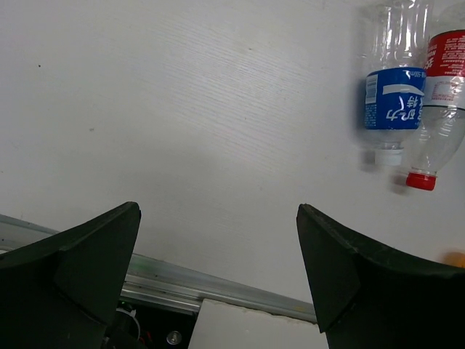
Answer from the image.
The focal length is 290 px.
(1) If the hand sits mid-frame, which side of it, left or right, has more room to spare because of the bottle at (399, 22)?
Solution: left
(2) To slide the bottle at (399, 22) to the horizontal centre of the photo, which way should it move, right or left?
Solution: left
